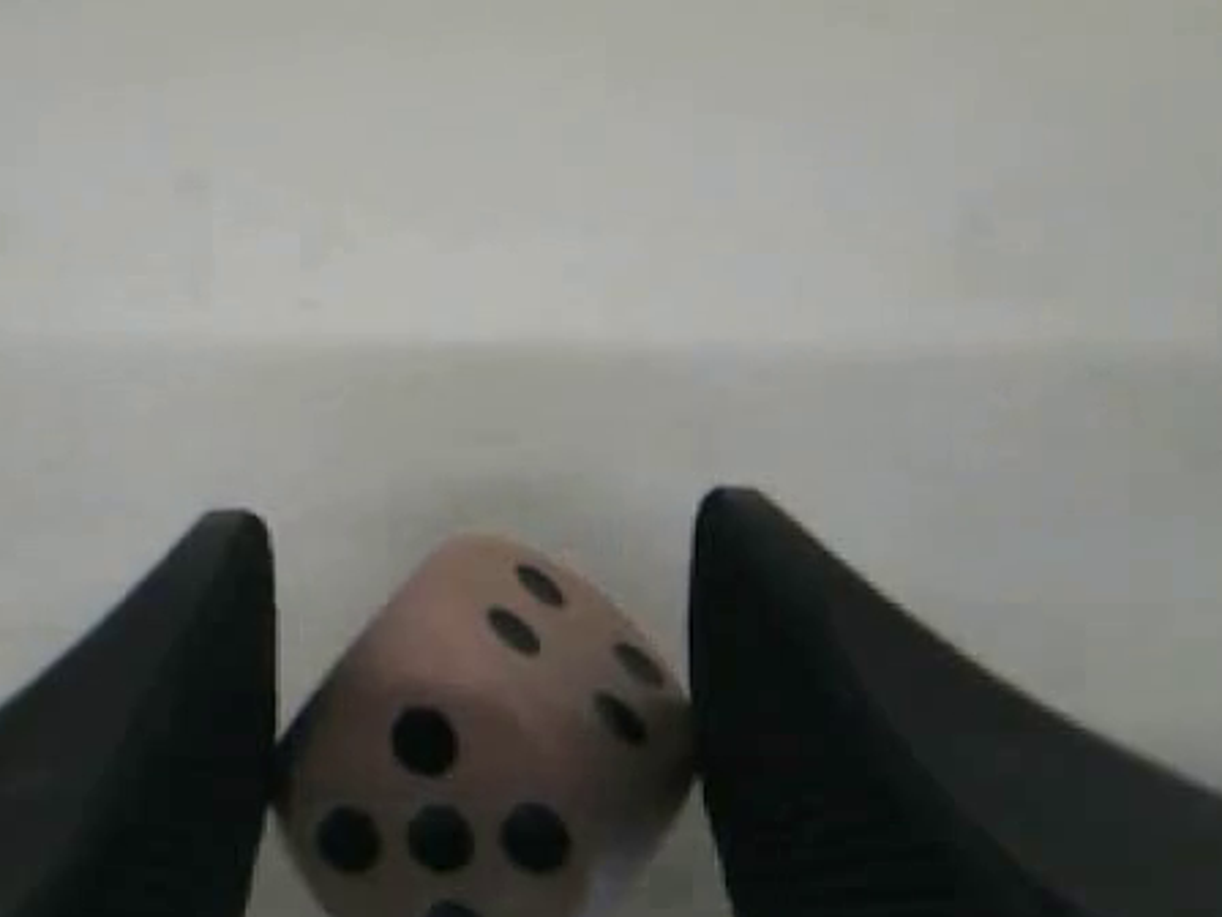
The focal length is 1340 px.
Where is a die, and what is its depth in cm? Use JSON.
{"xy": [489, 762], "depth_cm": 10.5}
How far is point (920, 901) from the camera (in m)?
0.063
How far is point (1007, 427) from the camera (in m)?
0.184
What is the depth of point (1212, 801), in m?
0.067
